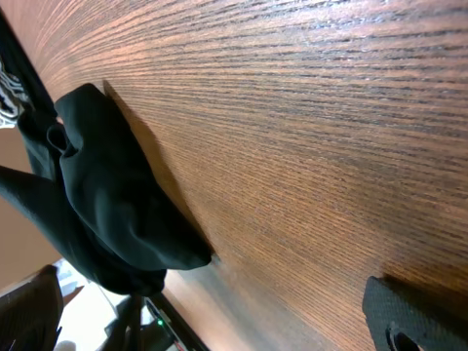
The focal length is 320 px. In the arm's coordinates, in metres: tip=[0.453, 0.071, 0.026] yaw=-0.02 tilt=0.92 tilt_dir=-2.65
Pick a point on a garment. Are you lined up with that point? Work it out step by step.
Garment: pixel (97, 204)
Where the gripper would land if lowered straight down: (302, 220)
Offset right in the picture ≈ -0.120 m
Offset up in the picture ≈ -0.073 m, after correcting for the viewing angle (in raw pixels, the point is above the landing spot)
Picture right, in the arm's axes = (cos(yaw), sin(yaw)) = (cos(-0.02), sin(-0.02)) = (1.000, -0.020)
Picture up, in the arm's axes = (-sin(yaw), cos(yaw)) = (0.020, 1.000)
Move = offset right × picture right + offset up × picture up = -0.120 × (1.000, -0.020) + (-0.073) × (0.020, 1.000) = (-0.121, -0.071) m
Target = tip + move = (0.453, 0.071) + (-0.121, -0.071) = (0.332, 0.000) m
Length of the move = √((-0.121)² + (-0.071)²) = 0.140 m
Lined up (within 0.02 m)? 0.140 ≥ 0.02, so no
